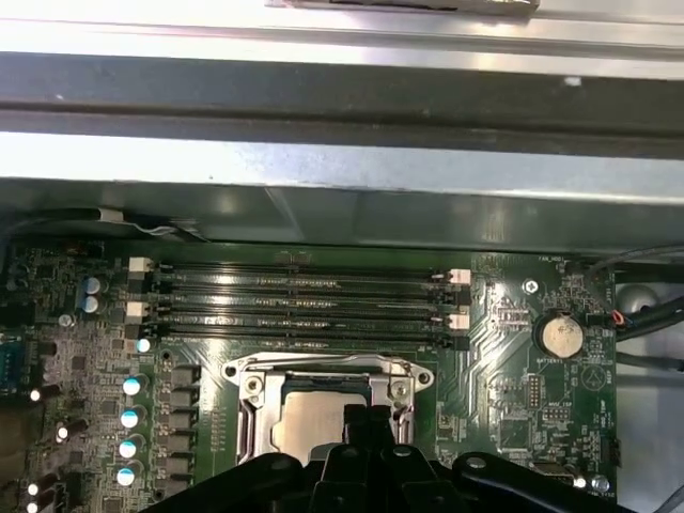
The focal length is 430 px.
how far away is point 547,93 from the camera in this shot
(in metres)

0.063

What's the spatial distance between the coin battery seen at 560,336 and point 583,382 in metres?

0.028

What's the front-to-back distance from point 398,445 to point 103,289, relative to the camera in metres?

0.085

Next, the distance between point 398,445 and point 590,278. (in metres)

0.148

